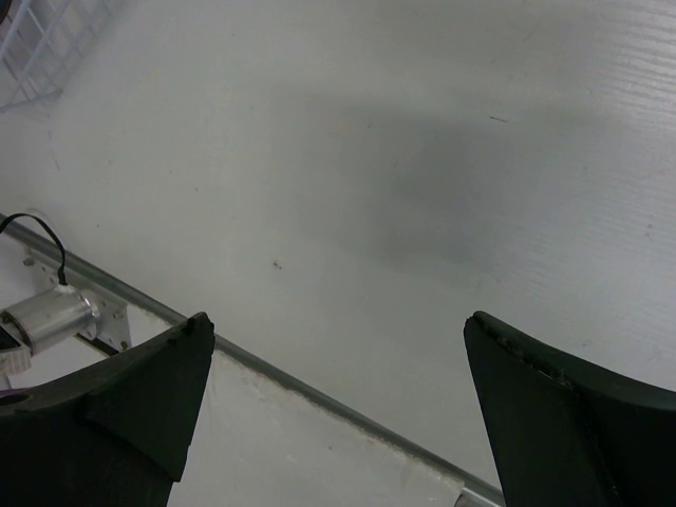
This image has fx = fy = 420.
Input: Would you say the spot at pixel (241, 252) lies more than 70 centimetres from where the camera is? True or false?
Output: false
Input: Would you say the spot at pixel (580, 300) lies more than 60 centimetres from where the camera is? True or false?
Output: false
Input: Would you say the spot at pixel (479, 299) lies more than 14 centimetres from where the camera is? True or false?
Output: true
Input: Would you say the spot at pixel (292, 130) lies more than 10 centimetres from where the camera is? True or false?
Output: true
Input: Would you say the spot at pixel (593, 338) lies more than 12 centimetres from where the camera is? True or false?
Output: true
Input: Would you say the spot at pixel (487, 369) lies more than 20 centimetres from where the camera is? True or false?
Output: false
